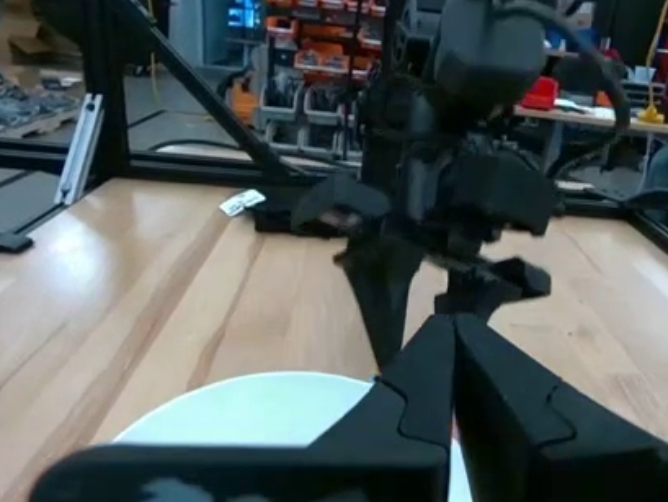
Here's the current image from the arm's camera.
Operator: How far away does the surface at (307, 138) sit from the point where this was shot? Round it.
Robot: 240 centimeters.
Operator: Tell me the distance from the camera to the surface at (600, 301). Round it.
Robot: Its depth is about 50 centimeters.
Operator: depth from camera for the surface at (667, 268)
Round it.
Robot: Maybe 58 centimeters.
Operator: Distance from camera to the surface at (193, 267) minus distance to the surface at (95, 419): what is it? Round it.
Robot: 19 centimeters farther.
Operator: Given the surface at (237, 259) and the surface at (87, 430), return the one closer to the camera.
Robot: The surface at (87, 430), I think.
